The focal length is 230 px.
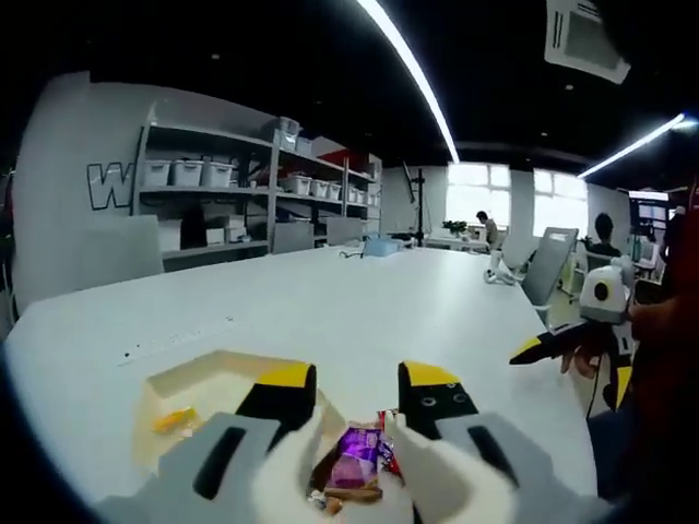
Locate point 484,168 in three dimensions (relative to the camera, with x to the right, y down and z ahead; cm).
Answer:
(319.1, -229.7, 462.4)

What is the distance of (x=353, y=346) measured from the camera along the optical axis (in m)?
0.353

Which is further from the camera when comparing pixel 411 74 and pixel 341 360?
pixel 411 74

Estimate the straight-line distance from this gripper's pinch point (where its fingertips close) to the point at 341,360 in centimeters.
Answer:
21.0

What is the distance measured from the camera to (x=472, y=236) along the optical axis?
10.568ft

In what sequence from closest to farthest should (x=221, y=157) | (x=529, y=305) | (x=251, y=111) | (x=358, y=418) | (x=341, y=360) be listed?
(x=358, y=418) → (x=341, y=360) → (x=529, y=305) → (x=221, y=157) → (x=251, y=111)

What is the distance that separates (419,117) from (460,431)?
423.9 cm

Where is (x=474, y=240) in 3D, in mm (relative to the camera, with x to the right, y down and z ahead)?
(1806, -329, 3095)

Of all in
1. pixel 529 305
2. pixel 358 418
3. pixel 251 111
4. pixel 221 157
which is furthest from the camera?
pixel 251 111

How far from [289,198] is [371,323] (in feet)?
8.833

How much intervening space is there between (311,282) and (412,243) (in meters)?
1.177

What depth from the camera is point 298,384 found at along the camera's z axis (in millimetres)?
84

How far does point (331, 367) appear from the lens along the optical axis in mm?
294

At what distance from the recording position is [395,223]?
5.334 metres

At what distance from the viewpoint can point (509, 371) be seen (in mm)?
252

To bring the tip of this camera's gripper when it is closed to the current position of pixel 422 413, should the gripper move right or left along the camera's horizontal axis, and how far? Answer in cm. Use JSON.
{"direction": "right", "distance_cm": 2.5}

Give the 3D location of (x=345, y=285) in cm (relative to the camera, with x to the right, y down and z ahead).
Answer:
(-2.4, 6.9, 70.0)

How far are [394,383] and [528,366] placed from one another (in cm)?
22.0

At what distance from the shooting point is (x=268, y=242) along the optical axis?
2377 mm

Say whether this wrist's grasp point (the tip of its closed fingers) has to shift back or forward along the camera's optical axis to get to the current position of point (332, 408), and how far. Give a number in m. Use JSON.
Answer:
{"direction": "forward", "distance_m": 0.052}

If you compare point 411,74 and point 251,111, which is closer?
point 411,74

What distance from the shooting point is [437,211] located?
529.2cm

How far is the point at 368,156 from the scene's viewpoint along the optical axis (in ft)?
15.378

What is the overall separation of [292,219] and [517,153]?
498.6 cm

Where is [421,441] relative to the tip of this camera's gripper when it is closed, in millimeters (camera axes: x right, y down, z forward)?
(23, 3, -73)

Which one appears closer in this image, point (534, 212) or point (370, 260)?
point (370, 260)

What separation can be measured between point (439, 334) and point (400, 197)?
5219 mm
